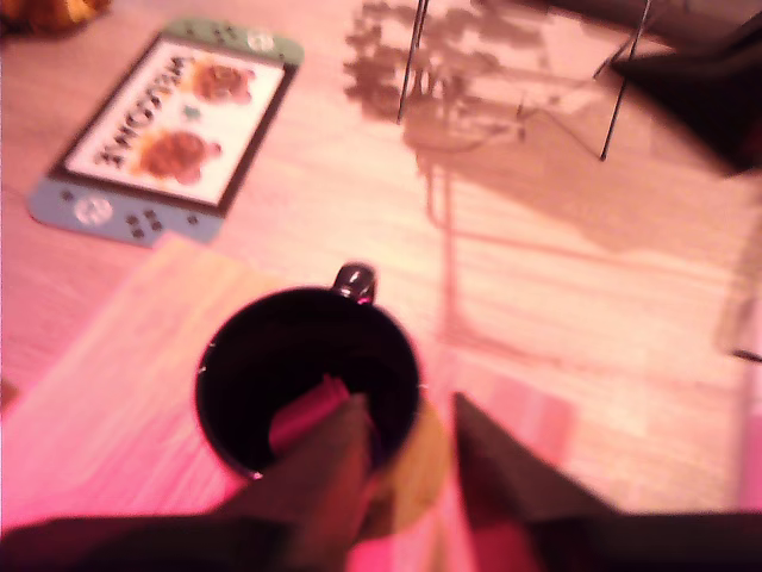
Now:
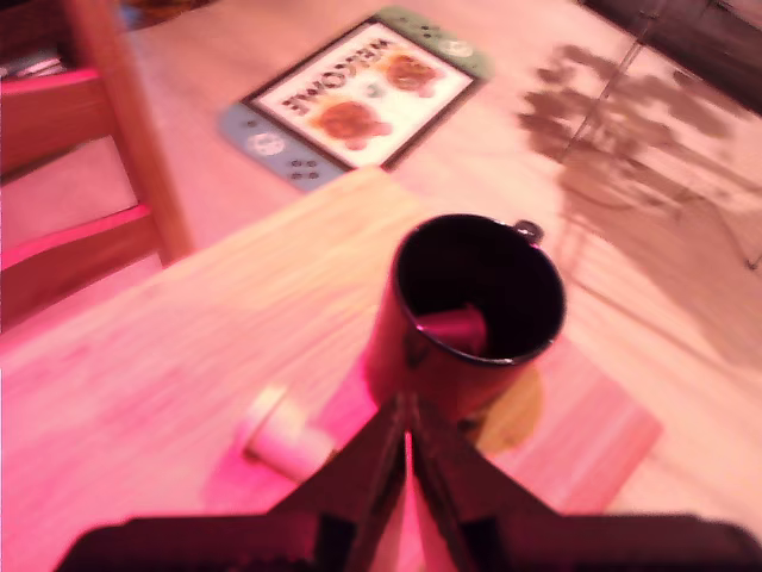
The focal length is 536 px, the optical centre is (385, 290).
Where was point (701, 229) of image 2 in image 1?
[547, 139]
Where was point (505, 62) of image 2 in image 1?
[310, 42]
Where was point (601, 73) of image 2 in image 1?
[404, 22]
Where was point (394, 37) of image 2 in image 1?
[188, 52]
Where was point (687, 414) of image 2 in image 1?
[596, 313]
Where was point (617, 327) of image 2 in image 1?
[508, 259]
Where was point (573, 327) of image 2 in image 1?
[468, 279]
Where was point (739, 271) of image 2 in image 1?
[592, 164]
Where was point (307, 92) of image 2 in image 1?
[116, 140]
